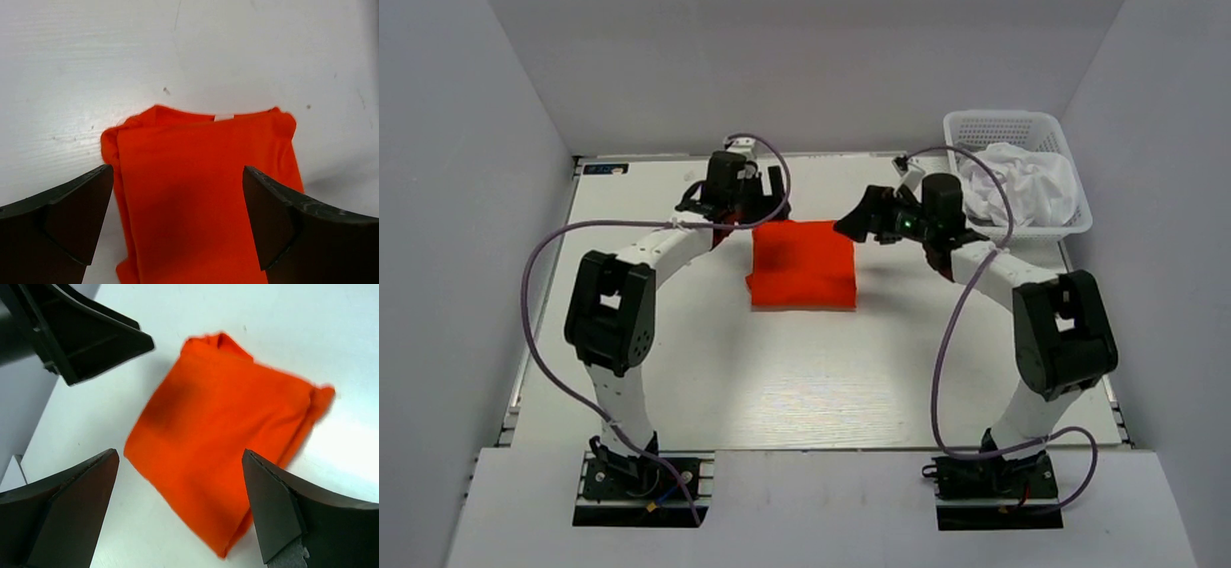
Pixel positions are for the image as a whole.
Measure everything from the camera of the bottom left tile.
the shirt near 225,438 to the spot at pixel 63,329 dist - 18.9 centimetres.
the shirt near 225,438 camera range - 26.9 centimetres.
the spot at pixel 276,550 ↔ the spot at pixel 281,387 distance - 18.5 centimetres.
